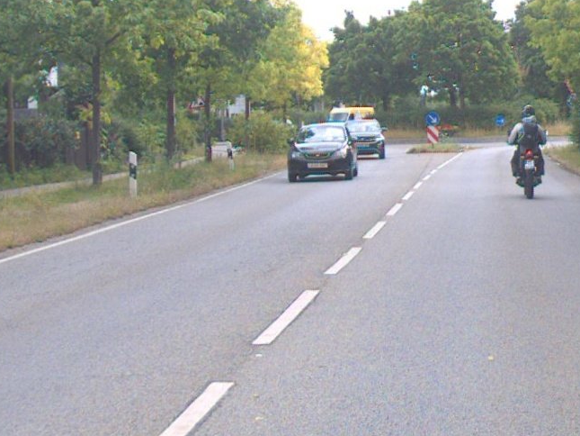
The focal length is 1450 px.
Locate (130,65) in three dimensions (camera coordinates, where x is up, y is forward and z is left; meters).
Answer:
(4.05, 41.44, 4.38)

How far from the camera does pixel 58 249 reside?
63.1 feet

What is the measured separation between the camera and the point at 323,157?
38.1m

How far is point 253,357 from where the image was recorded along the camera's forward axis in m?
9.52

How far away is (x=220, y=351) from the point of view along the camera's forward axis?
31.9 feet

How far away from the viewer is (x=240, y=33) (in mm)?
42657

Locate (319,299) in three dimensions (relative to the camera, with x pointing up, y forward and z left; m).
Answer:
(-0.65, 12.32, -0.26)

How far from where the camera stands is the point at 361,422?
7.52m

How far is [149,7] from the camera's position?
31916 mm

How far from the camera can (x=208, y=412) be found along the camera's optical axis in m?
7.73

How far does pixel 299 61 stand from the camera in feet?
196

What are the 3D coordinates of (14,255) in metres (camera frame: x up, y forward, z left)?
(-0.41, 18.55, 3.31)
